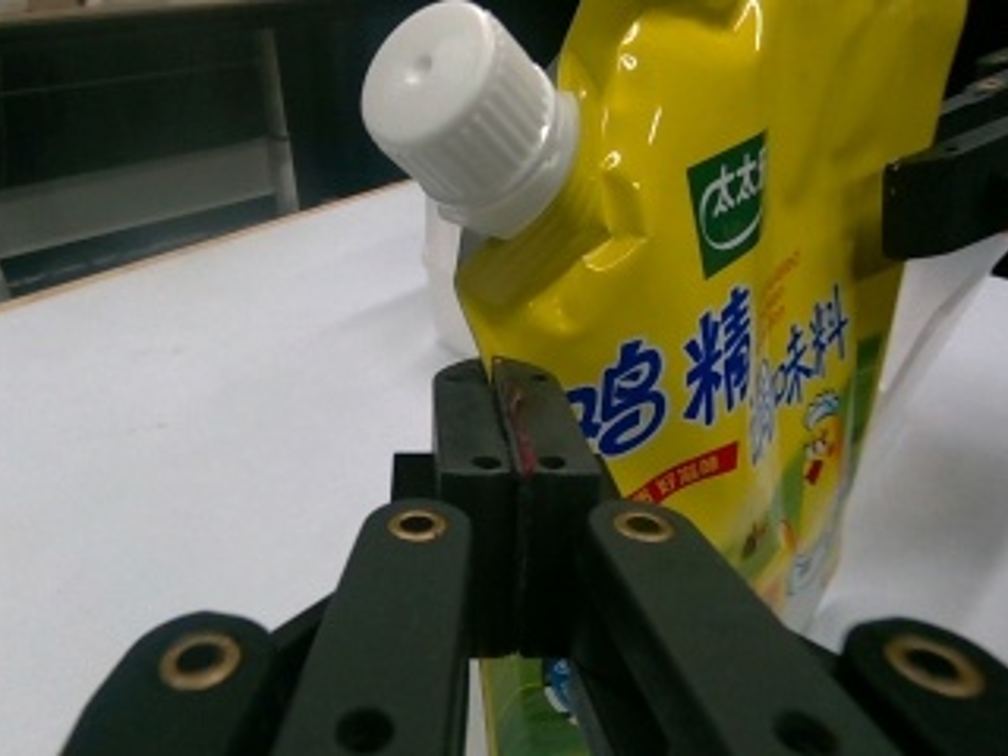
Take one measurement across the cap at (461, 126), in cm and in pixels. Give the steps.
True size ~ 2.2 cm
Edge pixels: (411, 175), (531, 59)
Size in the image = sqrt((531 - 411)**2 + (175 - 59)**2) = 167 px
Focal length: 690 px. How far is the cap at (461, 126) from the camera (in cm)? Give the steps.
Distance from the camera = focal length * true size / size in the image = 690 * 2.2 / 167 = 9.1 cm
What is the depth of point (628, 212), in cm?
10.2
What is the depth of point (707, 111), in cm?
10.2
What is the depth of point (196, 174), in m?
1.66
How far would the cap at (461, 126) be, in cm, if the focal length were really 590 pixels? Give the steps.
Distance from the camera = focal length * true size / size in the image = 590 * 2.2 / 167 = 7.8 cm
